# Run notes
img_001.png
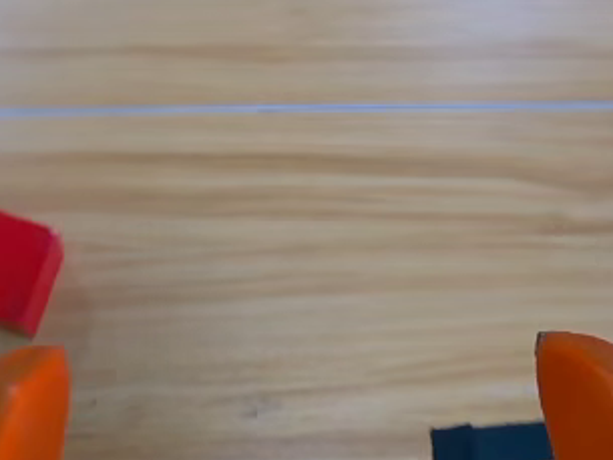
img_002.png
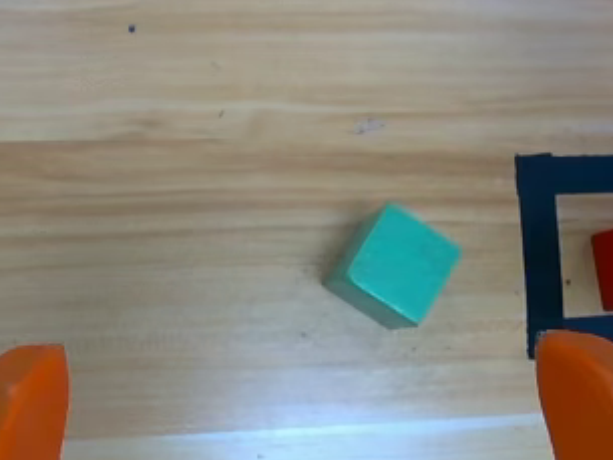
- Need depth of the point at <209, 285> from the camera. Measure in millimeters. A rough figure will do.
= 373
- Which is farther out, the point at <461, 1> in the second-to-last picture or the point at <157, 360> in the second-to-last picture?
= point at <461, 1> in the second-to-last picture
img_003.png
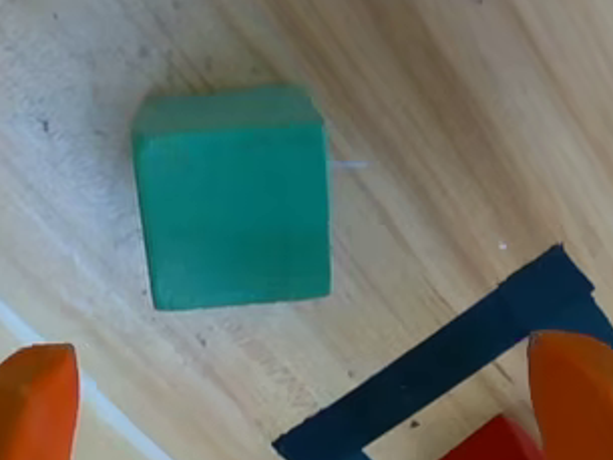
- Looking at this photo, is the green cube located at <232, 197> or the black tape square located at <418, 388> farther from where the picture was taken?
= black tape square
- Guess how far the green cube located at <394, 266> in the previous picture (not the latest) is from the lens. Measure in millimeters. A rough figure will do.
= 349
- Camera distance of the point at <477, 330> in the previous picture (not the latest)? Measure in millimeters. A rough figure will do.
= 395
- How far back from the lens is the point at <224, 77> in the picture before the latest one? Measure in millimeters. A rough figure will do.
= 391
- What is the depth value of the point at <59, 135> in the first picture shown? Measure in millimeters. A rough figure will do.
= 345
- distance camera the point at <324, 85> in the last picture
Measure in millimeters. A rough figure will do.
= 204
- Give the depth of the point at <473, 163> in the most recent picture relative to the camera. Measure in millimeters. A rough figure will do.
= 216
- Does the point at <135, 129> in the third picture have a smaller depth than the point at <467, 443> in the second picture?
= yep
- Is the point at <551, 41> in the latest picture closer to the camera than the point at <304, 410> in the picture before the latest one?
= yep
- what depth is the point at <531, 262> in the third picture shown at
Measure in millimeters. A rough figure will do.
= 228
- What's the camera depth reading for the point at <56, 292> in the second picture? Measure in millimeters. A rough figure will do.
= 359
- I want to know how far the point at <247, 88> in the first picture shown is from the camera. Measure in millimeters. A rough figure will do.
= 368
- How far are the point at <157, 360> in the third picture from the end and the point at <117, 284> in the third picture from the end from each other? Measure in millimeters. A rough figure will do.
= 37
